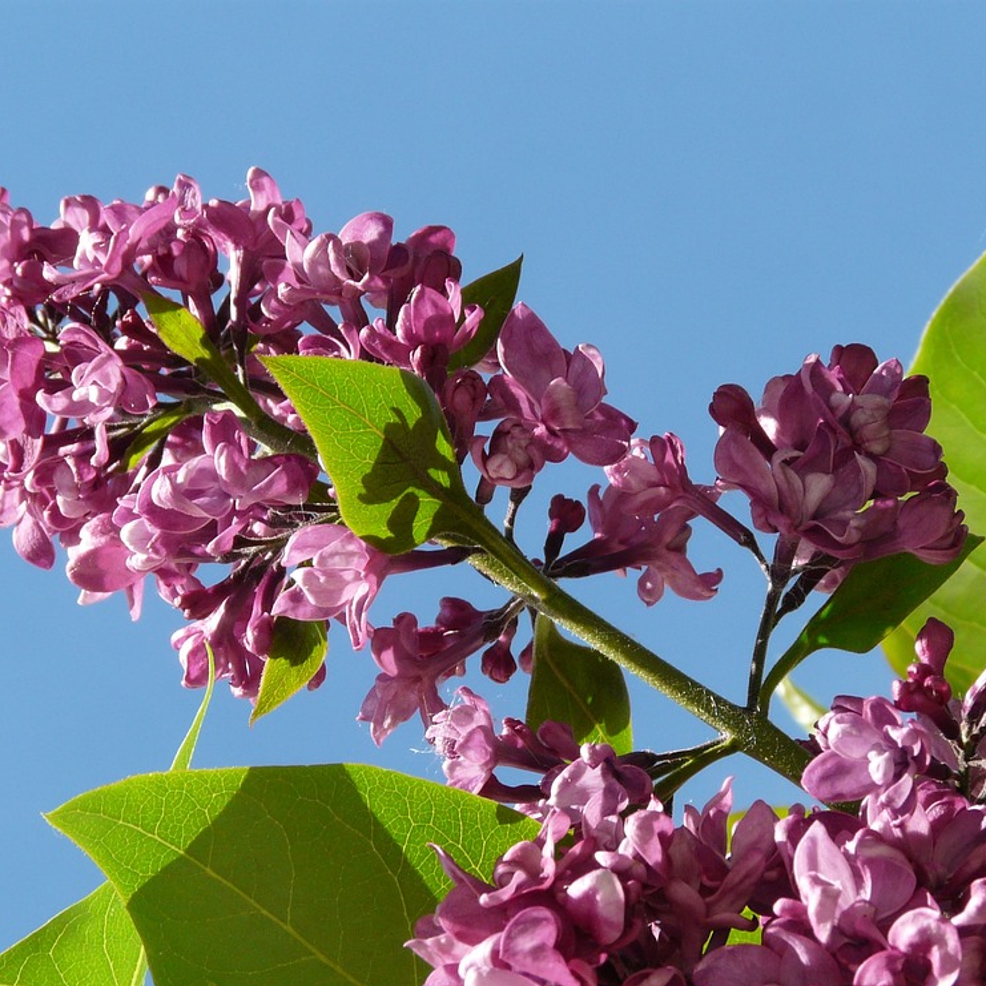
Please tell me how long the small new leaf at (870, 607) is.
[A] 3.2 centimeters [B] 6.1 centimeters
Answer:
[A] 3.2 centimeters
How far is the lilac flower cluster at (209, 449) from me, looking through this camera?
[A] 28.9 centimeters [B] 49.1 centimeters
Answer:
[A] 28.9 centimeters
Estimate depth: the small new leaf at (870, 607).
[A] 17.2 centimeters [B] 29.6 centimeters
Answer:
[B] 29.6 centimeters
